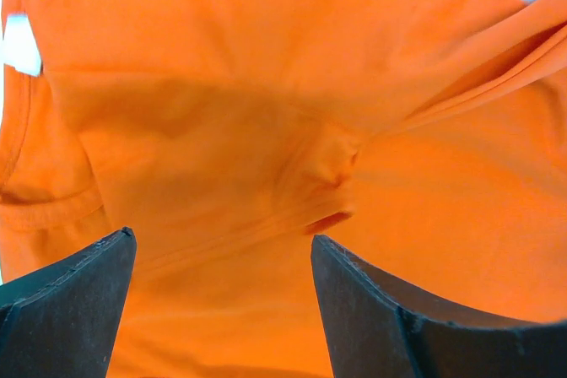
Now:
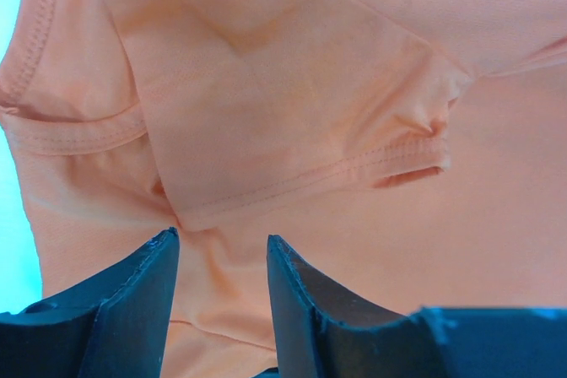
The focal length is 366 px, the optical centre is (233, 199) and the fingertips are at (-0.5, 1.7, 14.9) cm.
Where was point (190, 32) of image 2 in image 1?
[129, 126]
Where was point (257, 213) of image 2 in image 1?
[204, 263]
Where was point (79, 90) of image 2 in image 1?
[49, 177]
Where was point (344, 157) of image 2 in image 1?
[273, 211]
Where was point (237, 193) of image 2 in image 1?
[183, 248]
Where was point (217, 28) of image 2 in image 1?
[149, 121]
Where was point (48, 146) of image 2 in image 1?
[24, 223]
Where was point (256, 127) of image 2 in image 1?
[193, 193]
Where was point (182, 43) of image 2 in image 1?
[124, 134]
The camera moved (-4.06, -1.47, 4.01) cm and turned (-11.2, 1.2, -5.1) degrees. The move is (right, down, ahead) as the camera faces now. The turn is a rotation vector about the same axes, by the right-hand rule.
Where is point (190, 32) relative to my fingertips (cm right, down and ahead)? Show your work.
In image 1: (129, 126)
Lens distortion: small
With the camera's turn undone = (129, 126) rotated by (11.2, -1.2, 5.1) degrees = (124, 37)
Parallax in x = 124 − 190 = -66 px
Pixels from centre = 124 − 233 = -109 px
Depth = (focal length × move right − pixels from centre × move ahead) ÷ parallax = (366 × (-4.06) − (-109) × 4.01) ÷ (-66) = (-1485.96 − (-437.09)) ÷ (-66) = -1048.87 ÷ (-66) = 15.9 cm
Right of the camera = (x − centre x) × depth ÷ focal length = (190 − 233) × 15.9 ÷ 366 = -1.9 cm
Down from the camera = (y − centre y) × depth ÷ focal length = (32 − 199) × 15.9 ÷ 366 = -7.3 cm
Offset = (right, down, depth) − fingertips = (-1.9, -7.3, 15.9) − (-0.5, 1.7, 14.9) = (-1.4, -9.0, 1.0) cm
Would the fingertips close on that exact spot? no
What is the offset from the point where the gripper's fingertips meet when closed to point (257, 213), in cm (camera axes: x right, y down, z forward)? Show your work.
In image 1: (204, 263)
Lens distortion: small
With the camera's turn undone = (204, 263) rotated by (11.2, -1.2, 5.1) degrees = (194, 188)
Parallax in x = 194 − 257 = -63 px
Pixels from centre = 194 − 233 = -39 px
Depth = (focal length × move right − pixels from centre × move ahead) ÷ parallax = (366 × (-4.06) − (-39) × 4.01) ÷ (-63) = (-1485.96 − (-156.39)) ÷ (-63) = -1329.57 ÷ (-63) = 21.1 cm
Right of the camera = (x − centre x) × depth ÷ focal length = (257 − 233) × 21.1 ÷ 366 = 1.4 cm
Down from the camera = (y − centre y) × depth ÷ focal length = (213 − 199) × 21.1 ÷ 366 = 0.8 cm
Offset = (right, down, depth) − fingertips = (1.4, 0.8, 21.1) − (-0.5, 1.7, 14.9) = (1.9, -0.9, 6.2) cm
Would the fingertips close on that exact spot? no
